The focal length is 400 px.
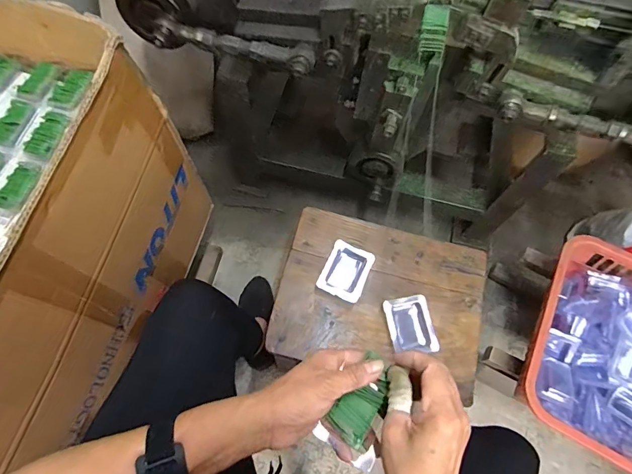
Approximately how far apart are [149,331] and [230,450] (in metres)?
0.31

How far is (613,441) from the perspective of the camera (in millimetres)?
705

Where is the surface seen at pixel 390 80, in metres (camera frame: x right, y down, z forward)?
(0.132, -0.276, 0.703)

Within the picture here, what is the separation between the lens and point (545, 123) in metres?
0.65

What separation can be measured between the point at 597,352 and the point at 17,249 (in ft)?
3.08

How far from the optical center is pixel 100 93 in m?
0.44

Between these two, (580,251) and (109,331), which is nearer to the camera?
(109,331)

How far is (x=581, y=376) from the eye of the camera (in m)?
0.77

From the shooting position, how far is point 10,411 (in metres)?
0.42

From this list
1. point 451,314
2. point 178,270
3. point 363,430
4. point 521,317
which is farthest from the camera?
point 521,317

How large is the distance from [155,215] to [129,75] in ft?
0.73

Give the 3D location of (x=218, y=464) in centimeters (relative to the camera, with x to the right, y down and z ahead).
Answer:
(-8.0, 18.6, 32.6)

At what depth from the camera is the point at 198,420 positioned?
323mm

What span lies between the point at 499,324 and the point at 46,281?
1.04 meters

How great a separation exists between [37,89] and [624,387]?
1082 mm

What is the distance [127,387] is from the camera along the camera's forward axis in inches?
22.00

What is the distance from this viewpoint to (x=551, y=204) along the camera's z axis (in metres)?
1.23

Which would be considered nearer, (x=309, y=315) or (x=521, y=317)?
(x=309, y=315)

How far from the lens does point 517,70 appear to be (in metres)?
0.61

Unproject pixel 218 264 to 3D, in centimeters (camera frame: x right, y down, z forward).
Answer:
(-26.8, 7.7, 109.1)

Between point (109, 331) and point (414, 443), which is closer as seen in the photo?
point (414, 443)

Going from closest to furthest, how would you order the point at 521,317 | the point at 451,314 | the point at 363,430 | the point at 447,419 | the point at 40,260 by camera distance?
the point at 447,419 < the point at 363,430 < the point at 40,260 < the point at 451,314 < the point at 521,317

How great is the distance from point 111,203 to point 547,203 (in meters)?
1.22
